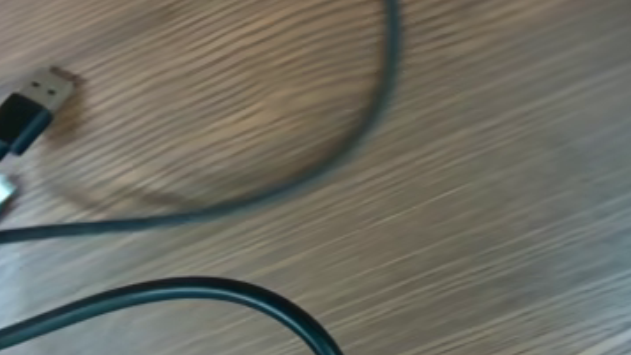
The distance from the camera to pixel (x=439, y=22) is 19.7 centimeters.
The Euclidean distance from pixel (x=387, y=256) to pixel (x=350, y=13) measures 8.6 centimeters.
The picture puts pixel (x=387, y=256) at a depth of 20.2 centimeters.
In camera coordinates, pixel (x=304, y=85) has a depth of 19.9 centimeters.
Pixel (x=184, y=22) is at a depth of 19.8 centimeters.
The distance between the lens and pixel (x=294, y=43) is 19.8 centimeters.
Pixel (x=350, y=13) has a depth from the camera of 19.7 centimeters.
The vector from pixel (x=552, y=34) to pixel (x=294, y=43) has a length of 9.0 centimeters.
